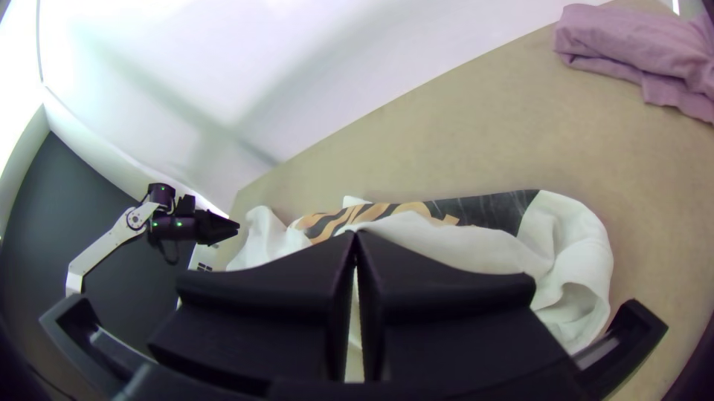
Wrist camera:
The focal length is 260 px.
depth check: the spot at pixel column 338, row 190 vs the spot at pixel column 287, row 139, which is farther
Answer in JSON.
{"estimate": "spot at pixel column 287, row 139"}
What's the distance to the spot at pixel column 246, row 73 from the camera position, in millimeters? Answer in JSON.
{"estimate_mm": 510}
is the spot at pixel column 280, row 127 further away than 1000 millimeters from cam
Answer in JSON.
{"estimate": false}
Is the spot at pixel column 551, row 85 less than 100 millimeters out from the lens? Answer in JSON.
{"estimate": false}
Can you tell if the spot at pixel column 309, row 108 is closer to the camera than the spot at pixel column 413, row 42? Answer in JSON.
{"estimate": false}
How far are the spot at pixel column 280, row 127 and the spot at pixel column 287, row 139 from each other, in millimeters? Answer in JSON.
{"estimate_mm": 45}
